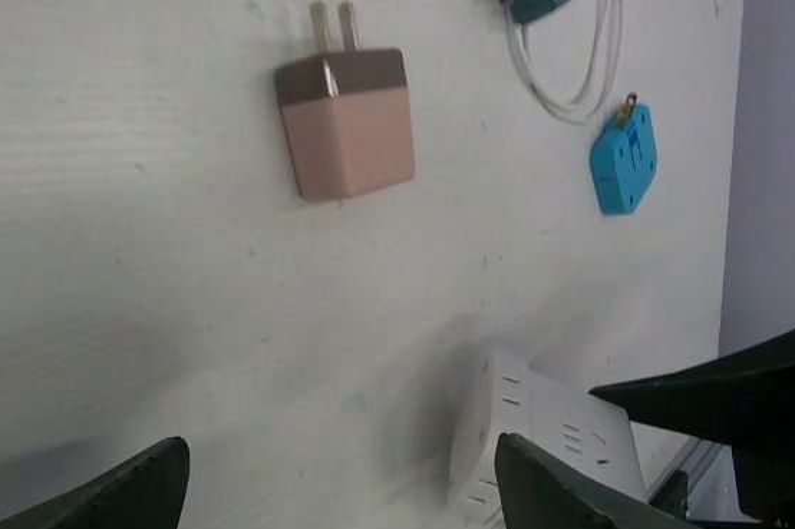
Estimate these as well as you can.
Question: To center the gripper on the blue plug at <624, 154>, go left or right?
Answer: right

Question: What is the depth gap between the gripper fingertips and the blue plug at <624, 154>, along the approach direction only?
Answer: about 24.6 centimetres

